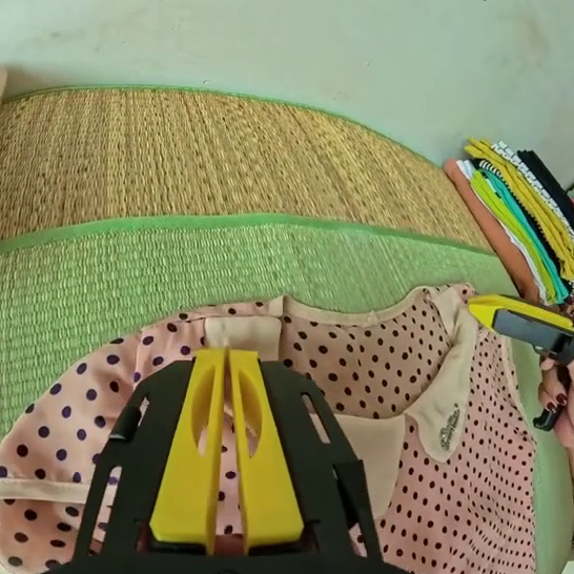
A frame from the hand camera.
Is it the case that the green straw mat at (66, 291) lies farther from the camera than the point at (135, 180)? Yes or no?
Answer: no
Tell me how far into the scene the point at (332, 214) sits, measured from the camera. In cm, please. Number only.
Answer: 51.9
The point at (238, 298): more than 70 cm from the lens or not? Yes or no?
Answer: no
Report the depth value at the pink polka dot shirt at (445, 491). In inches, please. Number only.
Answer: 13.3
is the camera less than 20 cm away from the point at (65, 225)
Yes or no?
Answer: no
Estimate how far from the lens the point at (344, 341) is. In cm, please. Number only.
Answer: 37.2
